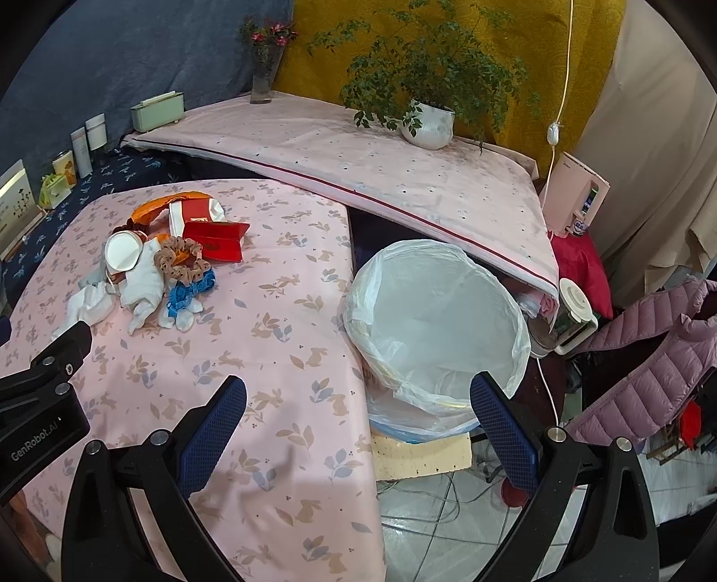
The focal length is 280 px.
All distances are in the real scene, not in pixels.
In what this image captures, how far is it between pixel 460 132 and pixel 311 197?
28.90 inches

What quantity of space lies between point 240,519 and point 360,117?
85.9 cm

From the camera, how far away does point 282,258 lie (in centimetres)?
37.1

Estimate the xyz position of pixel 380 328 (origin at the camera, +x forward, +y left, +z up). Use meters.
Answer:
(0.487, -0.036, -0.049)

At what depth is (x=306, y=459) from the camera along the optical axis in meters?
0.216

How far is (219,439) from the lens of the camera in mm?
80

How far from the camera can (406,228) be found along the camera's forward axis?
18.97 inches

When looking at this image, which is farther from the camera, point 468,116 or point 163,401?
point 468,116

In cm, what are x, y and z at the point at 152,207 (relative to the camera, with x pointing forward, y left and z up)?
(30.6, 30.5, 13.7)

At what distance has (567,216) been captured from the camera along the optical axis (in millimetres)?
623

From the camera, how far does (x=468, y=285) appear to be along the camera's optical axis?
0.424 m

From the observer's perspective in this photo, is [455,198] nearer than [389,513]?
Yes

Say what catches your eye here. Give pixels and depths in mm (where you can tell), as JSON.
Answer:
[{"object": "white bag", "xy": [435, 322], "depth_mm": 493}, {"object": "pink jacket", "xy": [653, 361]}]

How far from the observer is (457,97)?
0.515 m

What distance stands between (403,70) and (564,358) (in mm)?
1008

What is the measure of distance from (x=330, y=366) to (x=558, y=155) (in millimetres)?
977

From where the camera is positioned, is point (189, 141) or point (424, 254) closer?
point (424, 254)

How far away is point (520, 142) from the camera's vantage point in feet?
2.456
